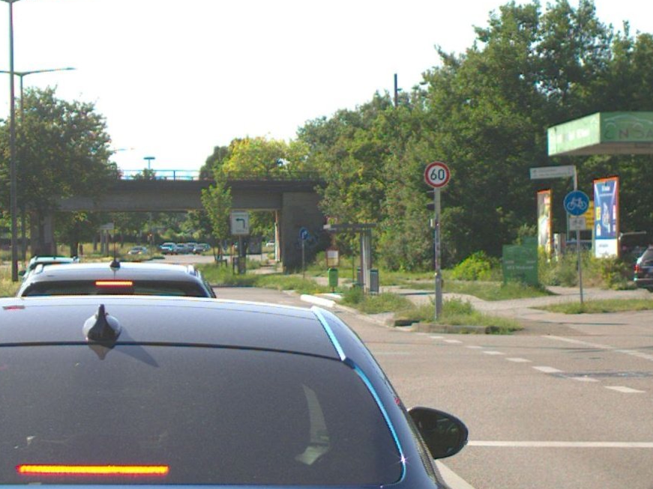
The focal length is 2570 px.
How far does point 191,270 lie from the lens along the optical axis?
52.6 feet

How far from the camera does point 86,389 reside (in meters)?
5.02

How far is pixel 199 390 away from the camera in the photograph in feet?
16.9

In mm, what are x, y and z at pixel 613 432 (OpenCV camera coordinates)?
(2519, 1645, 22706)

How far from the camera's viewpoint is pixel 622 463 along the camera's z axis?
19.5 meters

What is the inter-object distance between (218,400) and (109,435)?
386 millimetres

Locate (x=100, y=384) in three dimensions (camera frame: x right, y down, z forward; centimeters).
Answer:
(-44, 27, 501)

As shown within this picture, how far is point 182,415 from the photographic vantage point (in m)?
4.98

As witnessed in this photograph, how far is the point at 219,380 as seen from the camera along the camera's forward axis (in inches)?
199

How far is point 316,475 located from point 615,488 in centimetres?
1267

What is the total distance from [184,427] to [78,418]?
1.27ft

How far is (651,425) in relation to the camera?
23736 mm

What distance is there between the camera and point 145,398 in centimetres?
500

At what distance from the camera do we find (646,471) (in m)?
18.7

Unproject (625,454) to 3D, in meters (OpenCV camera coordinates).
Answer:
(2.33, 1.64, 20.17)
